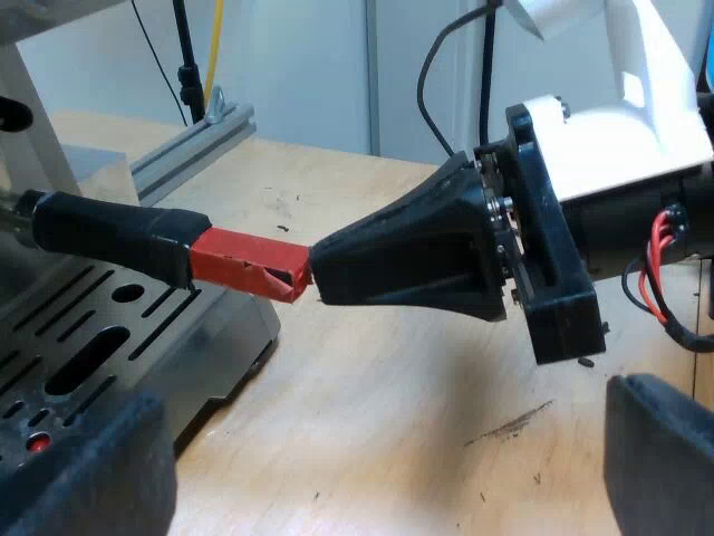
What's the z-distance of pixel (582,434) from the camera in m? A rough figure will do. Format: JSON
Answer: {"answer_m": 0.38}
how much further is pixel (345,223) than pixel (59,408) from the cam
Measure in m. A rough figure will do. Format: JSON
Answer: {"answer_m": 0.25}
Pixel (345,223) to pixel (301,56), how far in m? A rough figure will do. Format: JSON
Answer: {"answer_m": 1.00}
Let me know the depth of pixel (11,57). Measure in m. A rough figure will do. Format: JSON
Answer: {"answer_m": 0.37}
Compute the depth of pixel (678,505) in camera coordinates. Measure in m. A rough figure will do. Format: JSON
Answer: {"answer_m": 0.10}
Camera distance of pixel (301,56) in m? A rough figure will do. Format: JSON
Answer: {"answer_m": 1.47}
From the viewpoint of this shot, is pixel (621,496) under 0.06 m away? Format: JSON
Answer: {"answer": false}
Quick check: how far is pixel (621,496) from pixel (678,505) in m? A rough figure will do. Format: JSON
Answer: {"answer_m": 0.02}
